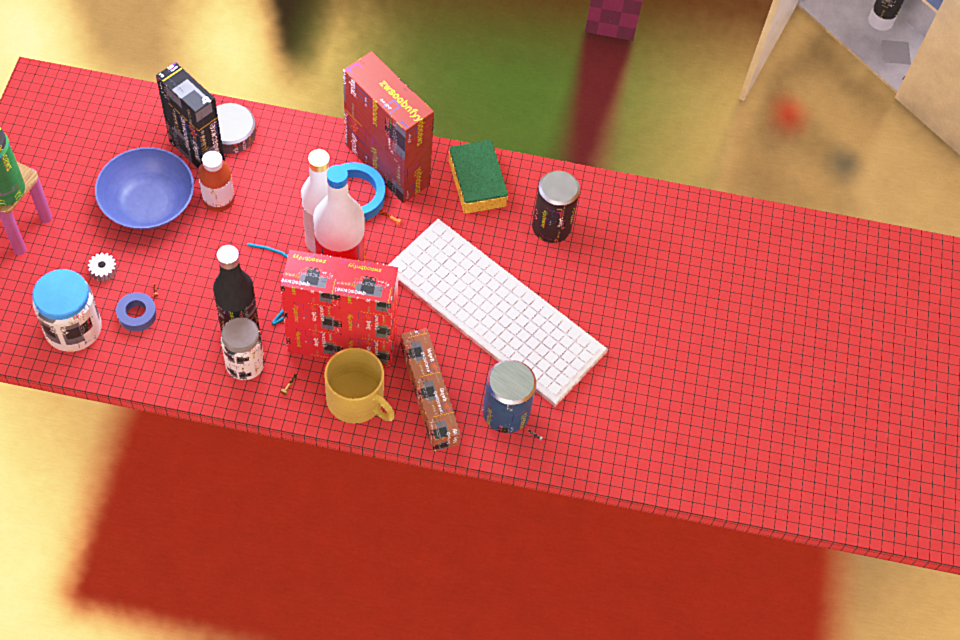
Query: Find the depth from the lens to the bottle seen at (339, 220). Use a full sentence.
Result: Along the camera's viewing axis, the bottle seen at (339, 220) is 7 ft out.
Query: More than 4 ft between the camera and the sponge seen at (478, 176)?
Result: Yes.
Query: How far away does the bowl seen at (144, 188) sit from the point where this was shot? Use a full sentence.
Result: As far as I can tell, the bowl seen at (144, 188) is 8 ft from the camera.
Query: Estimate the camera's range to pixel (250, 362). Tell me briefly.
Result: The image puts pixel (250, 362) at a depth of 7 ft.
